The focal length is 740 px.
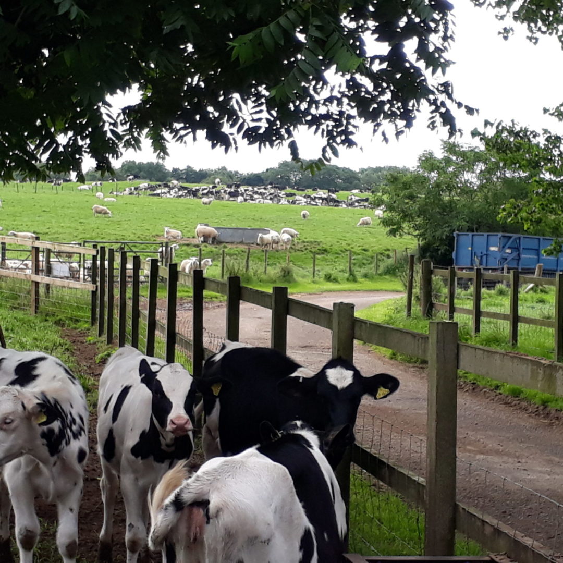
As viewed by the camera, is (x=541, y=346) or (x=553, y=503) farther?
(x=541, y=346)

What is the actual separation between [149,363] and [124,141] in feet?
8.91

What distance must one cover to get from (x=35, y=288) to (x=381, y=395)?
14.5 meters

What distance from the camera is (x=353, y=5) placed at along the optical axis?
19.3 feet

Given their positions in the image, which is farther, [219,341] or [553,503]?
[219,341]

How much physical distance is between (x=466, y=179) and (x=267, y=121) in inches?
1456

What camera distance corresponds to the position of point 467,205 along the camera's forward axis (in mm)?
40031

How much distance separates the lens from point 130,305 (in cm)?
1844

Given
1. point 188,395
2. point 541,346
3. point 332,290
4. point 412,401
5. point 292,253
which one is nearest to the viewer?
point 188,395

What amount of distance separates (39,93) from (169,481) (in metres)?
4.17

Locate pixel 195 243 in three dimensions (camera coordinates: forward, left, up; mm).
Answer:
(45031, 5229, 2322)

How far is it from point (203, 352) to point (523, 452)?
12.1 ft

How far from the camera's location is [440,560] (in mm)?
3316

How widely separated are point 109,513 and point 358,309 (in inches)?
647

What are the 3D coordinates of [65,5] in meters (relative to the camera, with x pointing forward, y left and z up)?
(4.75, 1.38, 1.76)

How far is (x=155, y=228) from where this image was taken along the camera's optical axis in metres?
51.1

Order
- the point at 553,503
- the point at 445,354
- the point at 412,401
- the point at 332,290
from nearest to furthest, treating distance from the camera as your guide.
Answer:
1. the point at 445,354
2. the point at 553,503
3. the point at 412,401
4. the point at 332,290

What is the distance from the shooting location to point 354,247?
48.5 m

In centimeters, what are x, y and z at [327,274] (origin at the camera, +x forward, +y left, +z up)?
(3519, -218, 31)

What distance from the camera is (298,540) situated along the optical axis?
2.97 m

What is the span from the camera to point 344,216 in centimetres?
7288

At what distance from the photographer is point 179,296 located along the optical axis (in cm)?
2555

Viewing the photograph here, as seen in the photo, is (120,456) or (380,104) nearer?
(120,456)
